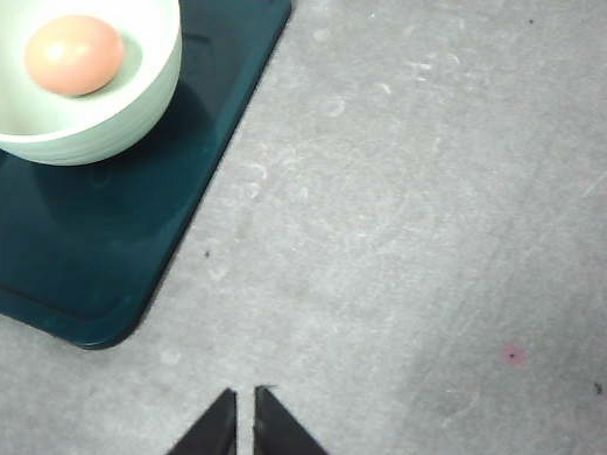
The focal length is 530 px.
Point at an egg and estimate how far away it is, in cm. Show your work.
Pixel: (72, 54)
Edges: (23, 55), (124, 55)
Apparent size = 124 − 23 = 101 px
Physical size ≈ 5.8 cm
Depth = focal length × physical size / apparent size = 530 × 5.8 / 101 = 30.4 cm
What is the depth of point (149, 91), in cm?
26.2
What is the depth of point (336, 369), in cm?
25.5
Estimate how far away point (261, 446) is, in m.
0.098
